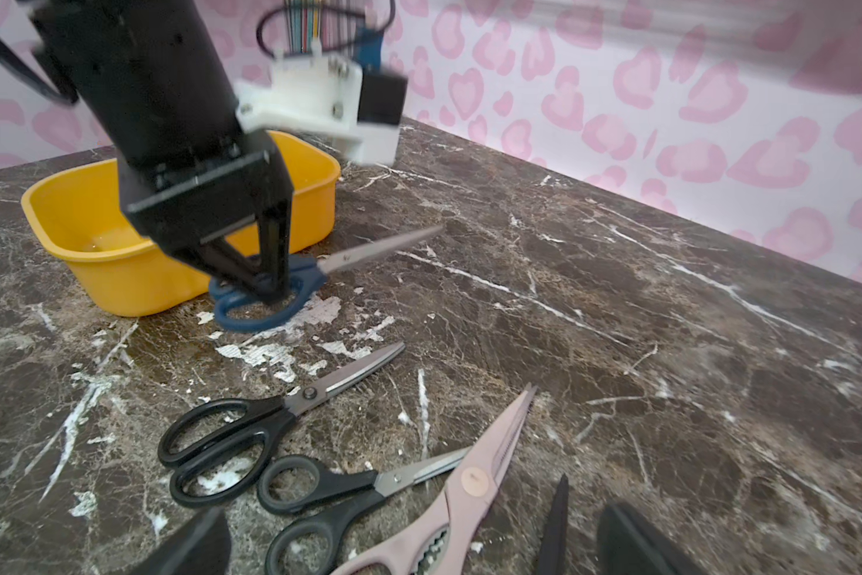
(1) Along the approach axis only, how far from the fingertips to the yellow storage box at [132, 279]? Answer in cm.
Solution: It's 19.9 centimetres.
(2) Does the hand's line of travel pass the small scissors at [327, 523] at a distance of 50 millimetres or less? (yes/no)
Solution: No.
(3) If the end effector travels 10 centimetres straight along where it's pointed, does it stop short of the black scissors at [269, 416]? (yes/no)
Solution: Yes.
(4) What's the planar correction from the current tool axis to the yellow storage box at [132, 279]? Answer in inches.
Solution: The in-plane displacement from the gripper axis to the yellow storage box at [132, 279] amounts to 7.9 inches left and 0.9 inches down.
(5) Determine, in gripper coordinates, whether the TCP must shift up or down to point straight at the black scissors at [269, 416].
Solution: In the tool frame, the vertical direction toward the black scissors at [269, 416] is down.
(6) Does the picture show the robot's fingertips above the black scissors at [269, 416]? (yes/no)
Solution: No.
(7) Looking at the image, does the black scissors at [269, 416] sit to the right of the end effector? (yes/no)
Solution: No.
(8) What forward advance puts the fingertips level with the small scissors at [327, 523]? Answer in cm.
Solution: About 7.6 centimetres.
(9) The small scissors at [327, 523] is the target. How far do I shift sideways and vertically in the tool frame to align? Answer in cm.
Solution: To center the small scissors at [327, 523] on the tool axis, the gripper moves 4.4 centimetres left and 10.1 centimetres down.
